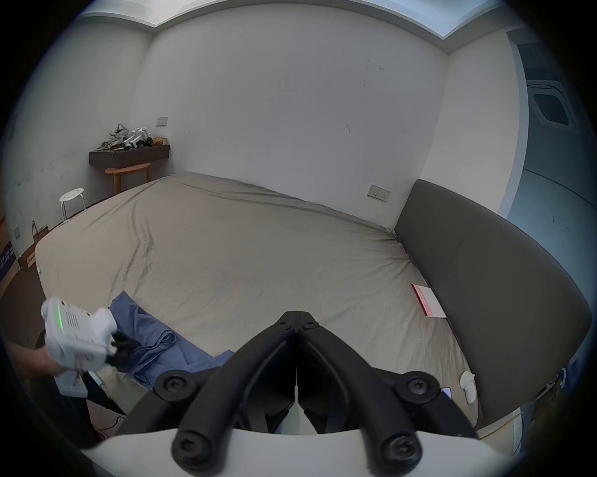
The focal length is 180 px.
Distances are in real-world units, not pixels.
Tell me how far it is between pixel (225, 195) and pixel (181, 216).

396 millimetres

What's the z-distance of pixel (225, 195) from the camera?

1083 millimetres

quick q: pixel (147, 280) under 200 millimetres from the cam? Reply YES or NO.

NO

Distance of pixel (236, 164) from the lens?

1334 millimetres

How distant is pixel (392, 102) from pixel (236, 164)?

1345 millimetres

farther from camera: pixel (392, 102) than pixel (181, 216)? Reply YES or NO.

YES

